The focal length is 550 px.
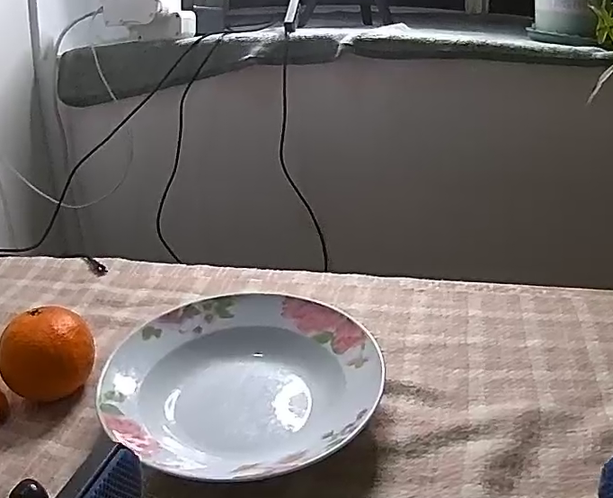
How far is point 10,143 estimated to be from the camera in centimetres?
71.9

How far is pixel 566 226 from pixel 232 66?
501mm

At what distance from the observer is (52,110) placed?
0.772 meters

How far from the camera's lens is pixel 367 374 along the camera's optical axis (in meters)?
0.330

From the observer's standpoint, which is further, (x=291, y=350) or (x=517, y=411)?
(x=291, y=350)

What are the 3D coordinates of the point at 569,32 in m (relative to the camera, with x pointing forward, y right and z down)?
(0.647, 0.344, -0.299)

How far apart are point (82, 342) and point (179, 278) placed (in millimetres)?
160

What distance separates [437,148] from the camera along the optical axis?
2.299 feet

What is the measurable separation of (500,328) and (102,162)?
624 mm

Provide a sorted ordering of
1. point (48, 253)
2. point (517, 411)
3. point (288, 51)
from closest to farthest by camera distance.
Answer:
point (517, 411) < point (288, 51) < point (48, 253)

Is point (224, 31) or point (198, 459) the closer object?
point (198, 459)

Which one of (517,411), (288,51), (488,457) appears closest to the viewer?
(488,457)

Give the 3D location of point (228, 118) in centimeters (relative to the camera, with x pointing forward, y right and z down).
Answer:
(73.1, -10.6, -17.6)

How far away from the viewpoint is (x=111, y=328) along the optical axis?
438 millimetres

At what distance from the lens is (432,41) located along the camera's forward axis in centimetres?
64.5

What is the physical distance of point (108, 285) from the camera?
0.503 metres

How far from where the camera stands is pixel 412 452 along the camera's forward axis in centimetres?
30.3

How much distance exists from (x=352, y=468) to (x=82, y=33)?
0.750 metres

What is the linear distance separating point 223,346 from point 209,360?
0.59 inches

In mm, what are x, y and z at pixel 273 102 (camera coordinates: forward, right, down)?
(713, -45, -192)

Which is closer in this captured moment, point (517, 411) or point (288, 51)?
point (517, 411)

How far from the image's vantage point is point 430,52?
2.133 feet

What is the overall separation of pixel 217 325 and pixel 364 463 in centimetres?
15.3
